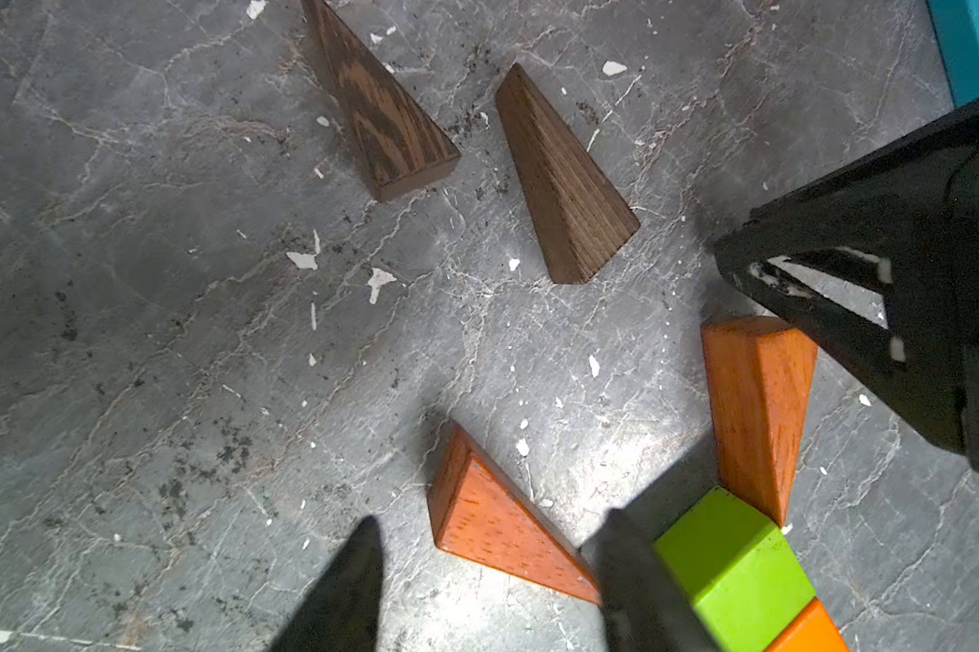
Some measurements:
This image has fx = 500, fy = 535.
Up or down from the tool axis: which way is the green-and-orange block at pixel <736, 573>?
down
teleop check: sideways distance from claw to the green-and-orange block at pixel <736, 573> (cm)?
7.4 cm right
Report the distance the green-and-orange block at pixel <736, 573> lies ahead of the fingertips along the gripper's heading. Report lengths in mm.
33 mm
